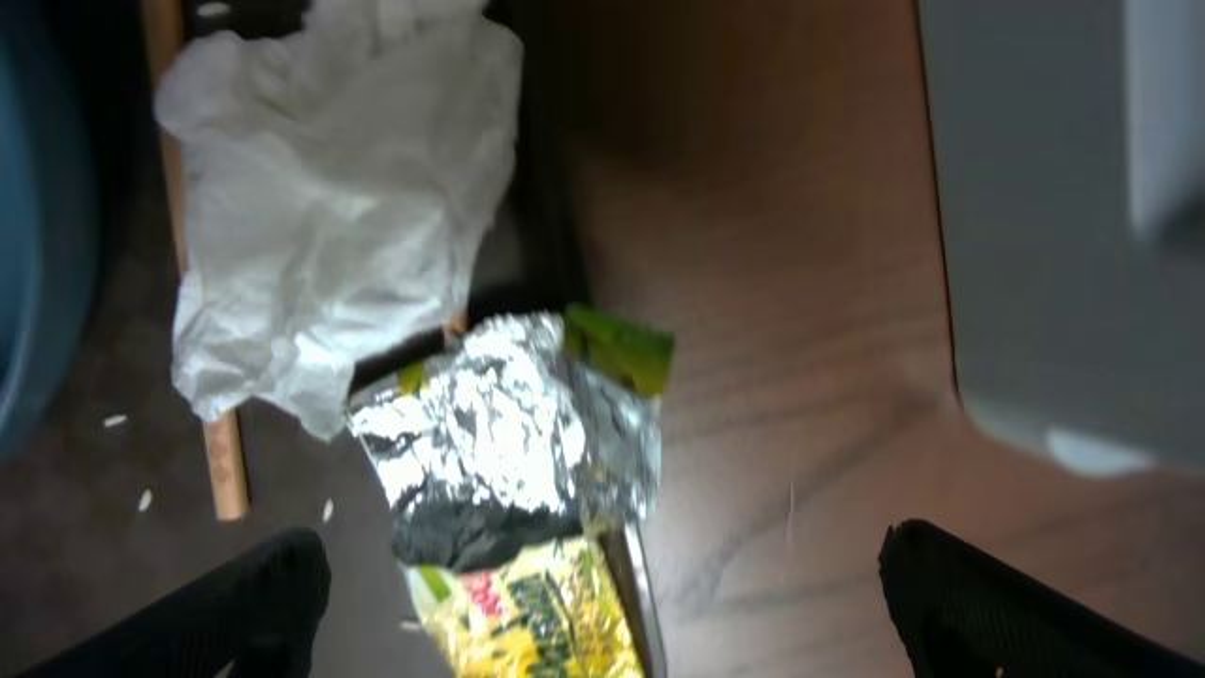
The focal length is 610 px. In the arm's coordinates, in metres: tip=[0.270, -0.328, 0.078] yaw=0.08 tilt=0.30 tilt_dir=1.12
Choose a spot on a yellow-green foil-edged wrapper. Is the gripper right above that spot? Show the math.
Yellow-green foil-edged wrapper: at (524, 620)
Spot straight below the gripper: (564, 420)
Gap right in the picture ≈ -0.012 m
Gap up in the picture ≈ -0.066 m
Picture right, in the arm's axes = (cos(yaw), sin(yaw)) = (cos(0.08), sin(0.08)) = (0.997, 0.080)
Picture up, in the arm's axes = (-sin(yaw), cos(yaw)) = (-0.080, 0.997)
Move = gap right · picture right + gap up · picture up = -0.012 · (0.997, 0.080) + (-0.066) · (-0.080, 0.997) = (-0.007, -0.067) m
Goal = tip + move = (0.270, -0.328) + (-0.007, -0.067) = (0.263, -0.395) m
Distance to move = √((-0.007)² + (-0.067)²) = 0.067 m
Lined up (within 0.02 m)? 0.067 ≥ 0.02, so no
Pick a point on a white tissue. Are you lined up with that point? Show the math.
White tissue: at (341, 123)
Spot straight below the gripper: (564, 420)
Gap right in the picture ≈ -0.048 m
Gap up in the picture ≈ 0.071 m
Picture right, in the arm's axes = (cos(yaw), sin(yaw)) = (cos(0.08), sin(0.08)) = (0.997, 0.080)
Picture up, in the arm's axes = (-sin(yaw), cos(yaw)) = (-0.080, 0.997)
Move = gap right · picture right + gap up · picture up = -0.048 · (0.997, 0.080) + 0.071 · (-0.080, 0.997) = (-0.054, 0.067) m
Goal = tip + move = (0.270, -0.328) + (-0.054, 0.067) = (0.216, -0.261) m
Distance to move = √((-0.054)² + 0.067²) = 0.086 m
Lined up (within 0.02 m)? 0.086 ≥ 0.02, so no
